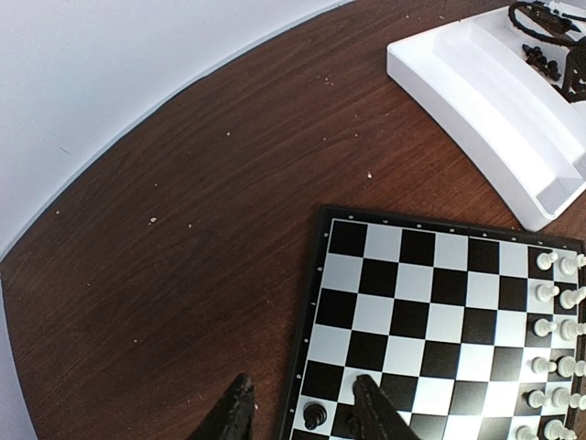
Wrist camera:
In a straight line, how far is the small pawn at pixel <546, 260> from the fingertips in cm?
26.4
Please find the distance between the board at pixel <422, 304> and the gripper's fingertips. Measure in cm.
18.1
alignment move for the black pawn at pixel <314, 414> in cm?
right: 0.9 / down: 14.1
How far forward must the end effector still travel before its fingertips come level with the black pawn at pixel <314, 414> in cm?
7.5
